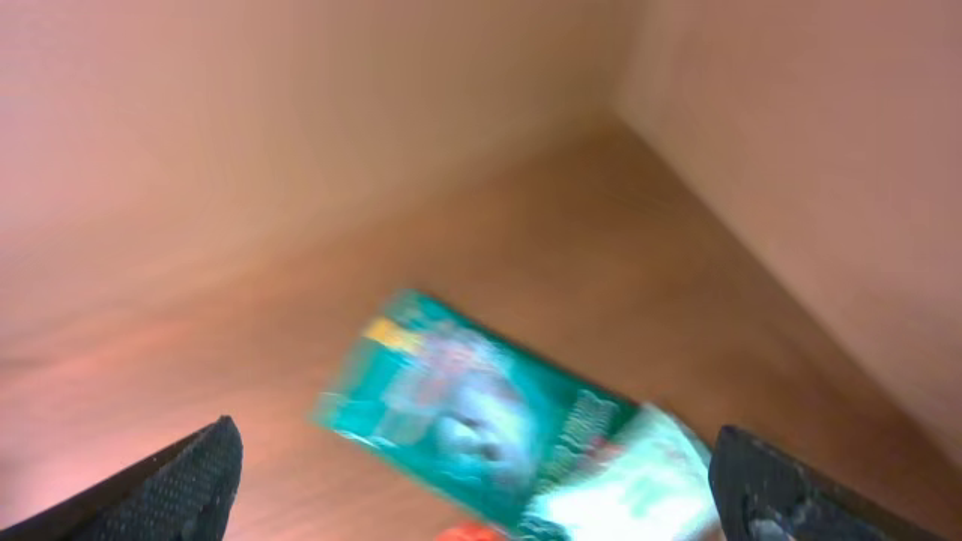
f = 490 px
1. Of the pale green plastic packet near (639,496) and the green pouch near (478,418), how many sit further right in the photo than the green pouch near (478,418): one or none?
One
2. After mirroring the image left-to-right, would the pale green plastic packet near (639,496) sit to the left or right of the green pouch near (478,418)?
Left
